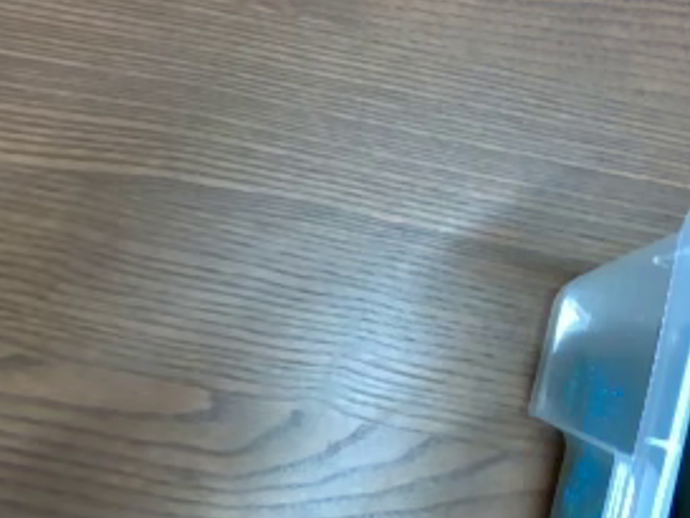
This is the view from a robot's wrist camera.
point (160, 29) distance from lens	36.7 cm
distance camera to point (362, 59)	38.0 cm
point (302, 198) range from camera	36.8 cm
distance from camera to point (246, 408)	35.3 cm
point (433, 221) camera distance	37.7 cm
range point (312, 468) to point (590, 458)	12.1 cm
